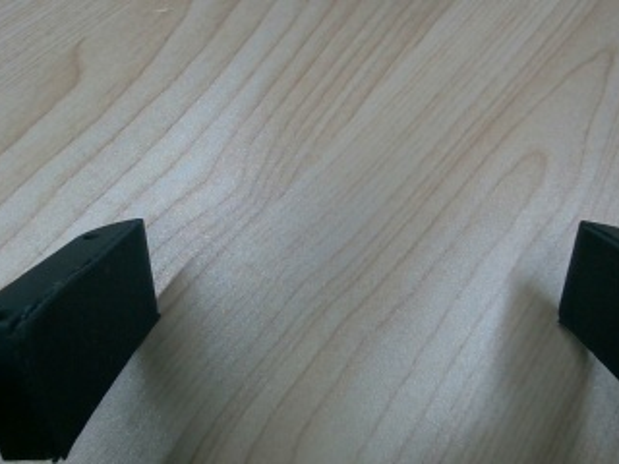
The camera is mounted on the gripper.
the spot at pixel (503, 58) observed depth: 126 millimeters
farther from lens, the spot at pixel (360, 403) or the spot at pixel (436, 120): the spot at pixel (436, 120)
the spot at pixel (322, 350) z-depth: 93 millimeters
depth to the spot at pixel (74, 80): 126 millimeters
